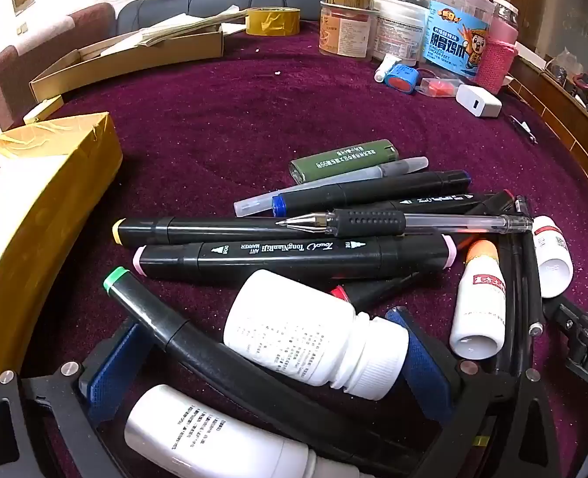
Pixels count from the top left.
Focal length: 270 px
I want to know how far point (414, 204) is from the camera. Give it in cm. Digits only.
13.5
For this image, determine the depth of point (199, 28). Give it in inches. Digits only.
10.2
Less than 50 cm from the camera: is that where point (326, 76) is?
yes
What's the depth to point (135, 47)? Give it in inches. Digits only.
9.0
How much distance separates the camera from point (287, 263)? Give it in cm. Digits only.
10.4
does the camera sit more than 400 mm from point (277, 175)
no
